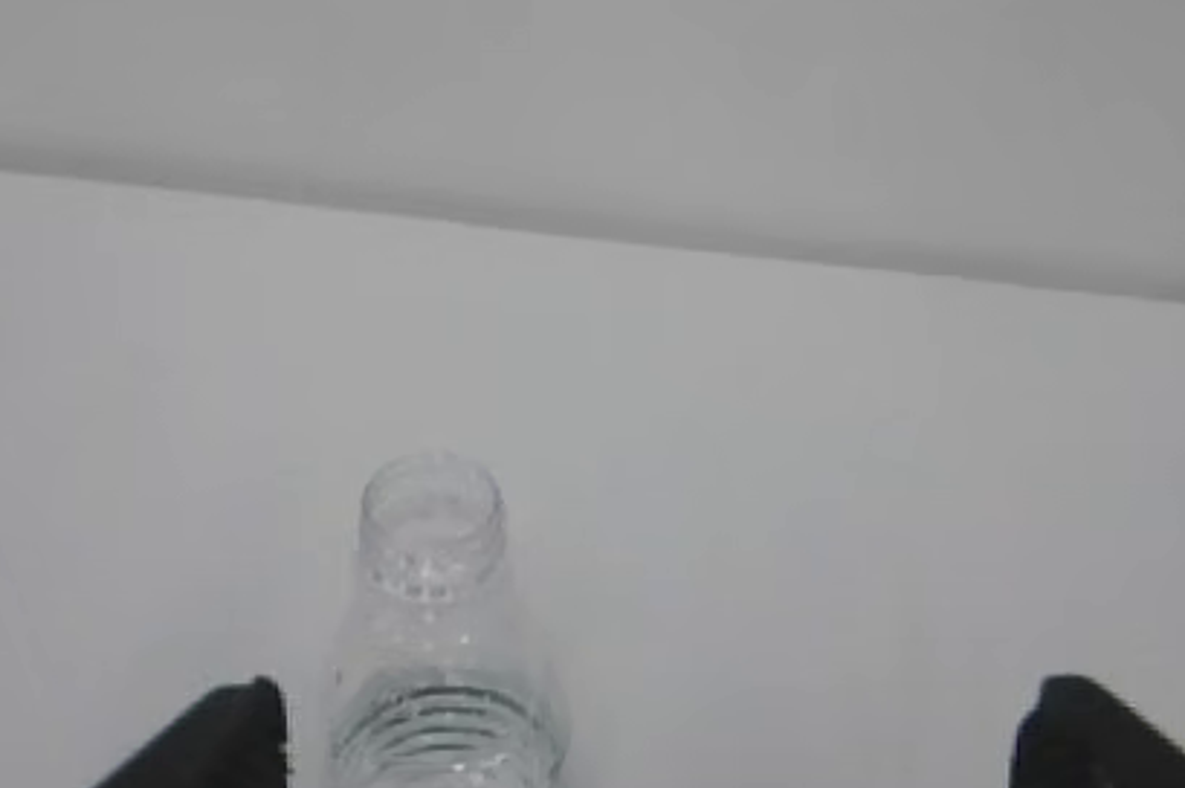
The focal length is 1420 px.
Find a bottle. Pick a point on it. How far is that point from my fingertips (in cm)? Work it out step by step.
Where the fingertips would meet: pixel (641, 729), depth ≈ 12.1 cm
Bottle: pixel (441, 763), depth ≈ 31.3 cm
Ahead = object depth − fingertip depth = 31.3 − 12.1 = 19.2 cm
Right of the fingertips ≈ -4.6 cm
Down from the fingertips ≈ 4.8 cm
Distance = √(ahead² + right² + down²) = √(19.2² + (-4.6)² + 4.8²) = 20.3 cm
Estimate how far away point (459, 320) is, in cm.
60.1
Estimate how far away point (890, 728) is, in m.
0.458
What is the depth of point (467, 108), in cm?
63.6
